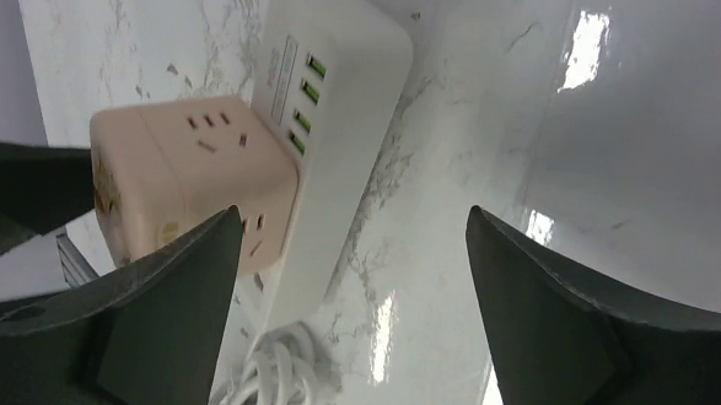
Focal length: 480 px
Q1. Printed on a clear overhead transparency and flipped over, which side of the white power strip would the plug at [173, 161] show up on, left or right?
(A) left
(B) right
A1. (B) right

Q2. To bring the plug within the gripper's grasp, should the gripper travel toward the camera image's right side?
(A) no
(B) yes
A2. (A) no

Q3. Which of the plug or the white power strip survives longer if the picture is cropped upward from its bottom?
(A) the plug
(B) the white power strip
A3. (B) the white power strip

